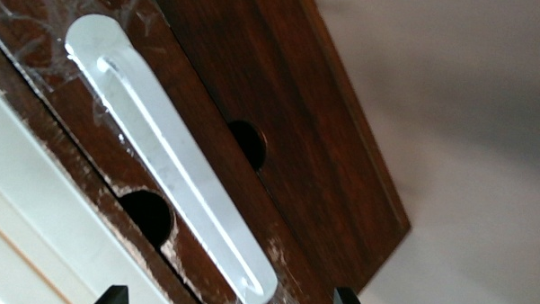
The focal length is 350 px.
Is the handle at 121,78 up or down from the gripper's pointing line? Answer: up
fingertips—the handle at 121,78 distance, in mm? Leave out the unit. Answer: 117
